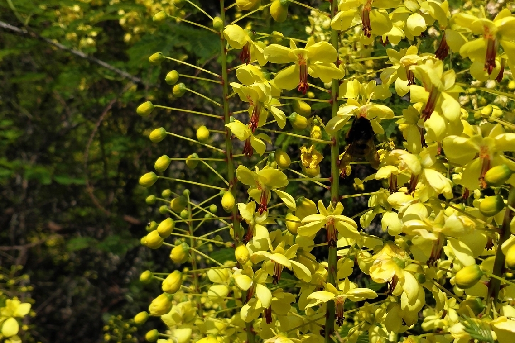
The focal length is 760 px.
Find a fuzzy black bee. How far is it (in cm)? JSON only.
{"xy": [359, 146], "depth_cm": 34.7}
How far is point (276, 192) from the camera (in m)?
0.346
